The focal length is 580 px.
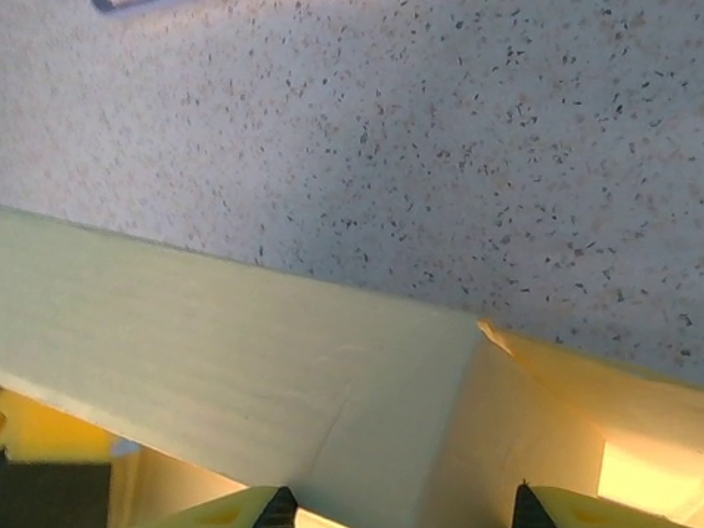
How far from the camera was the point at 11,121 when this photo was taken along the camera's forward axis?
0.528 metres

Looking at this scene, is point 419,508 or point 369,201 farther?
point 369,201

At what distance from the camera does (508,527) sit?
0.101 meters

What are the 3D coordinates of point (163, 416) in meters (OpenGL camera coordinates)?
(-0.034, -0.028, -0.105)

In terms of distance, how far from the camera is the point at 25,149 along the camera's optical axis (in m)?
0.507

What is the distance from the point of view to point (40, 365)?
0.391 ft

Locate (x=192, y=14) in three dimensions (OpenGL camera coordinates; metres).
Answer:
(-0.093, 0.147, -0.355)

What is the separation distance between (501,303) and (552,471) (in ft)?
0.354

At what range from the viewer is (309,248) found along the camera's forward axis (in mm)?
288

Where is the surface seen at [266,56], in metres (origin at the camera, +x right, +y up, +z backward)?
(-0.044, 0.108, -0.312)

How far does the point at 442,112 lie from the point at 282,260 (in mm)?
112

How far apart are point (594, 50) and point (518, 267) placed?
80 mm

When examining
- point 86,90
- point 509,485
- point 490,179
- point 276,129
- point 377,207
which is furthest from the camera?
point 86,90

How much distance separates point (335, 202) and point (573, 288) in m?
0.121

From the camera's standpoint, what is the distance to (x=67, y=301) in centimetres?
12.7

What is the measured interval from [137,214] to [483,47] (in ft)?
0.841

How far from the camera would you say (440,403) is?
0.089 meters

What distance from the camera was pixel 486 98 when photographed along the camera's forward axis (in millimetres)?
227

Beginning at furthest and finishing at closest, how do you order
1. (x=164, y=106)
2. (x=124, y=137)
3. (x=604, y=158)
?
(x=124, y=137), (x=164, y=106), (x=604, y=158)

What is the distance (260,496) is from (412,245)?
0.175 m

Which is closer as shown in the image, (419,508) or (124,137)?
(419,508)

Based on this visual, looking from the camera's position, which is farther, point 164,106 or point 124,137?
point 124,137

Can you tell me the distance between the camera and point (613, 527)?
6.9cm
